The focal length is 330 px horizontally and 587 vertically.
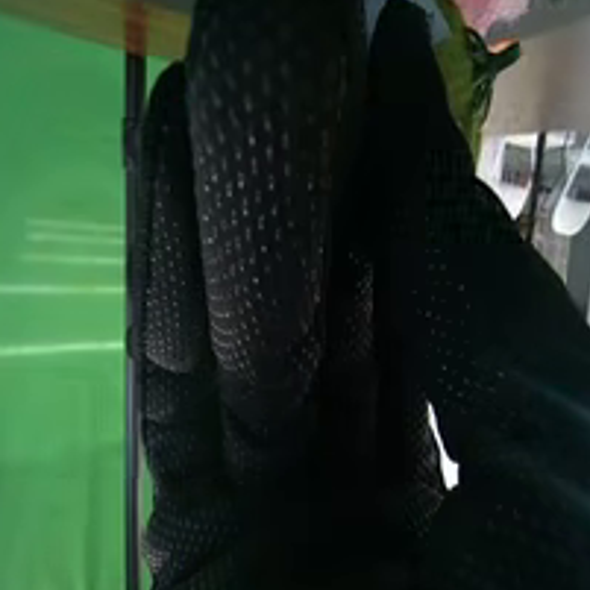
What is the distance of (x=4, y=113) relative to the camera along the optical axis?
93.2 centimetres

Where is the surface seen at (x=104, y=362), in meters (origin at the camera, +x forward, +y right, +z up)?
(1.131, -0.661, -0.131)

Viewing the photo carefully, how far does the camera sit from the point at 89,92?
1.014m

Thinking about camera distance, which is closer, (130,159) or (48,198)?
(130,159)

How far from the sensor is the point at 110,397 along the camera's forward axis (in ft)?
3.780

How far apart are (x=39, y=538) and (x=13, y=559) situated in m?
0.077

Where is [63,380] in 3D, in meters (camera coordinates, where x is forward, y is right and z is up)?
(1.086, -0.775, -0.160)

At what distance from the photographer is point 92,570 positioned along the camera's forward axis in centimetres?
119.1

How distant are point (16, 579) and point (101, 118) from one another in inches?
36.10

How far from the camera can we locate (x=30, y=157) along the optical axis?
972mm

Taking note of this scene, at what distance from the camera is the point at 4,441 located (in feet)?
3.400

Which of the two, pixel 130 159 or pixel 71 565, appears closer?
pixel 130 159

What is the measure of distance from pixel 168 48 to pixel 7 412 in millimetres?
1112

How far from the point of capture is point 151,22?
0.912ft

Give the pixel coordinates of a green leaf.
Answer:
[462, 86]

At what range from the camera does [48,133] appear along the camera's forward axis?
98.3 cm

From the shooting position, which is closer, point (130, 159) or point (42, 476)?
point (130, 159)

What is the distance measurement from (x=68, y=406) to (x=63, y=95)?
0.571m
